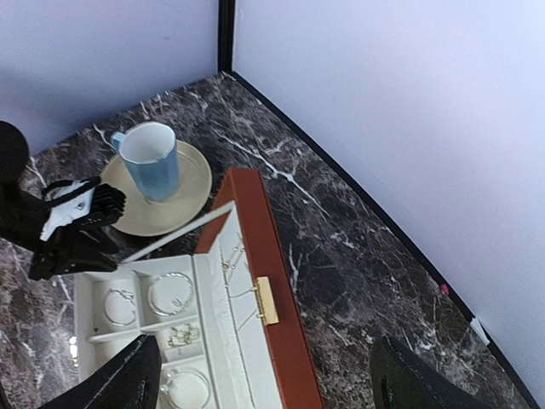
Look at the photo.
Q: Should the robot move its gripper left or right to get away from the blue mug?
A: Right
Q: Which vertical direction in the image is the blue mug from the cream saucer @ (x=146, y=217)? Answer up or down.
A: Up
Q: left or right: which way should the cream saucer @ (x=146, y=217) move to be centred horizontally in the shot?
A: Right
